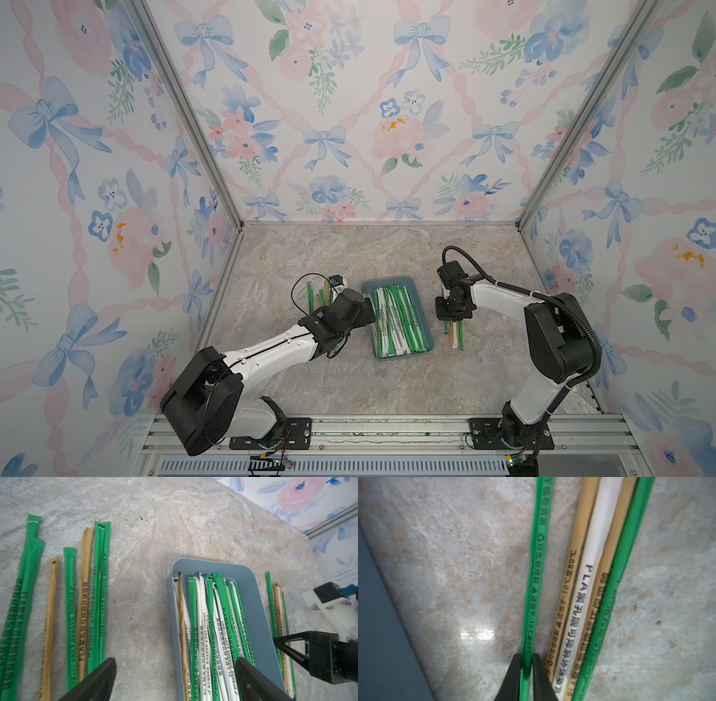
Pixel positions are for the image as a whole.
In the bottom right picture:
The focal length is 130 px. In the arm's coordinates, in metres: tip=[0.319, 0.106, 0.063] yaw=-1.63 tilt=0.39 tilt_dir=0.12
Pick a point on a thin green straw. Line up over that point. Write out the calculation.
Thin green straw: pixel (536, 574)
Going straight down, the gripper lands at: (532, 660)
Error right in the picture ≈ 0.002 m
Error up in the picture ≈ 0.060 m
Picture right, in the arm's axes = (cos(yaw), sin(yaw)) = (cos(-1.63), sin(-1.63)) = (-0.059, -0.998)
Picture up, in the arm's axes = (-sin(yaw), cos(yaw)) = (0.998, -0.059)
Move = error right × picture right + error up × picture up = 0.002 × (-0.059, -0.998) + 0.060 × (0.998, -0.059) = (0.060, -0.006) m
Goal = tip + move = (0.319, 0.106) + (0.060, -0.006) = (0.379, 0.100) m
Distance to move = √(0.060² + (-0.006)²) = 0.060 m
Lined up to begin with (within 0.02 m)? 0.060 ≥ 0.02, so no
